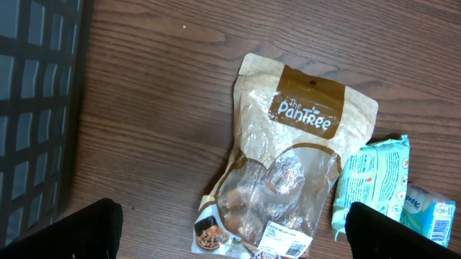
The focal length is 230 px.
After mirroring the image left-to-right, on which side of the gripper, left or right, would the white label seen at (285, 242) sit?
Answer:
left
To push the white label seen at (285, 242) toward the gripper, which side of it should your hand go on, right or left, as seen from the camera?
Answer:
right
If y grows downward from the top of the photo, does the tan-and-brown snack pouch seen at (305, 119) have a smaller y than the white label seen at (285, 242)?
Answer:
yes
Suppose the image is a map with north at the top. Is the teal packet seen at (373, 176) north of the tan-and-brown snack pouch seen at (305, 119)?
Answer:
no
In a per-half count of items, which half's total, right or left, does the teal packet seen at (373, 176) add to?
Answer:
right
